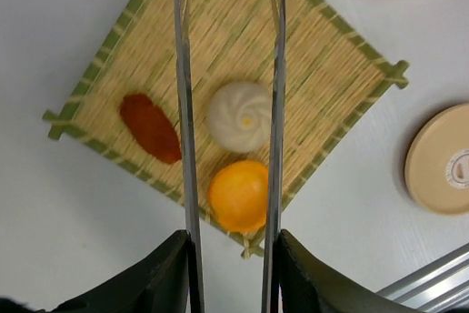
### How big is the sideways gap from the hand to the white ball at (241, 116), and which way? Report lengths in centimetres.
right: 0.7 cm

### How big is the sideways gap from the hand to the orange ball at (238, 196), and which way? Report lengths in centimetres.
right: 0.6 cm

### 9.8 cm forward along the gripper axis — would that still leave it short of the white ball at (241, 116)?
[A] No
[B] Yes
B

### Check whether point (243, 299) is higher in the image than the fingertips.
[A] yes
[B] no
B

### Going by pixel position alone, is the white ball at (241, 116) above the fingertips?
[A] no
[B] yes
B

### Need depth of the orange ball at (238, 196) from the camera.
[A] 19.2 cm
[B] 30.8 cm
B

